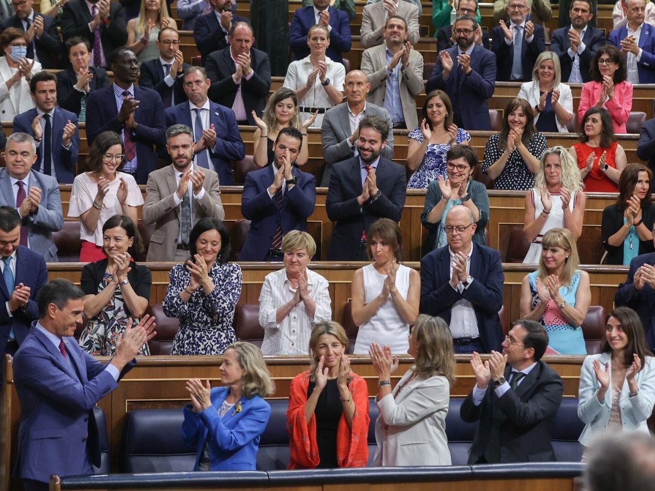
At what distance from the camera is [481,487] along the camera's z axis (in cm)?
729

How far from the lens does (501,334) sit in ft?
32.0

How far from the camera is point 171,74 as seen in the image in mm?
13297

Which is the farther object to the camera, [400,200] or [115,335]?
[400,200]

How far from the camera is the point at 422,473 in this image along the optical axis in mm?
7201

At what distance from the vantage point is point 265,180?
10.8 meters

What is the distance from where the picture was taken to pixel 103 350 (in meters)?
8.96

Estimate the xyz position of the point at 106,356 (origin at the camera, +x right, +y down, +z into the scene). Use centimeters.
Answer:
(-81, 41, 849)

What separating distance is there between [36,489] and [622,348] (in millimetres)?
2207

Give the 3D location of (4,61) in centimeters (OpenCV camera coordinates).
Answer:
(-184, -105, 1318)

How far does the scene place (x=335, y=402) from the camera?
25.9 ft

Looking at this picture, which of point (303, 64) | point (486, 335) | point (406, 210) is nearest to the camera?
point (486, 335)

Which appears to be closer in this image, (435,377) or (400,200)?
(435,377)

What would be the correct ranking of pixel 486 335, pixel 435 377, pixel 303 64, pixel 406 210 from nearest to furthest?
pixel 435 377, pixel 486 335, pixel 406 210, pixel 303 64

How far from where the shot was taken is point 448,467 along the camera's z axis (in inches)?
285

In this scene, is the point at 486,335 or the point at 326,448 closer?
the point at 326,448

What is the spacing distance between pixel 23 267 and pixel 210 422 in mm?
1850

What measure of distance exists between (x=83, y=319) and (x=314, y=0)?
20.9ft

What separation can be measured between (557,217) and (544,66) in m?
2.72

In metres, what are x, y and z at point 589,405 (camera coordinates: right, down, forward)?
(0.92, 0.56, 8.13)

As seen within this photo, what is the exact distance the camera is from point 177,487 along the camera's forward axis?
692 cm

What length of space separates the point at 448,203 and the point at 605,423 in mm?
2711

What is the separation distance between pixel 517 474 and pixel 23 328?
2.54 metres
